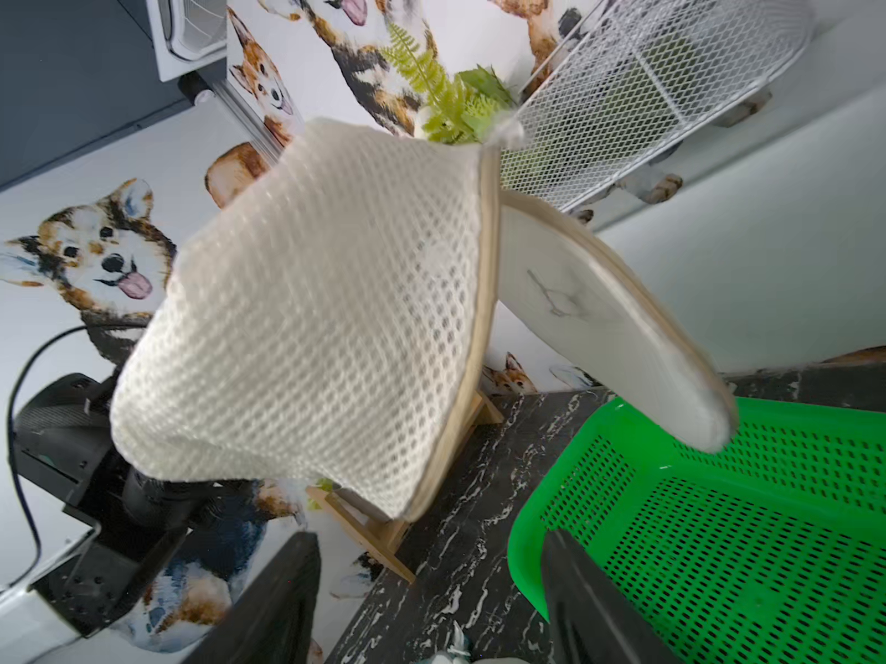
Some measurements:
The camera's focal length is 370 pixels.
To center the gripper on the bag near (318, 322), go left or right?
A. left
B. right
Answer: A. left
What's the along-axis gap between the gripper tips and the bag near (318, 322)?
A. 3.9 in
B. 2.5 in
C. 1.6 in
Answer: C. 1.6 in
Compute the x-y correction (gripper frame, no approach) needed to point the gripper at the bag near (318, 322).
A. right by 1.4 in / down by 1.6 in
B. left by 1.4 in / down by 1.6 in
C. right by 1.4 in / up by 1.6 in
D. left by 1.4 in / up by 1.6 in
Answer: D. left by 1.4 in / up by 1.6 in
